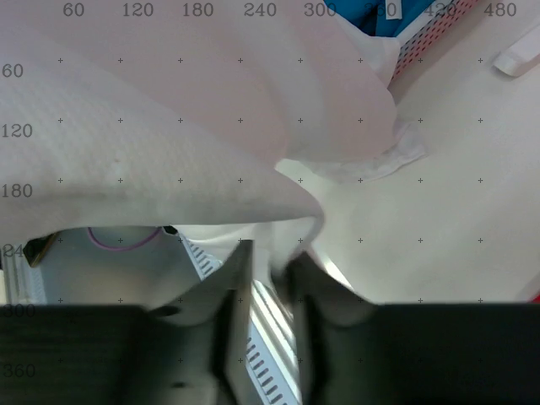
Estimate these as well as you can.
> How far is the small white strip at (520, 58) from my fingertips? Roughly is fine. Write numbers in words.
thirty-nine centimetres
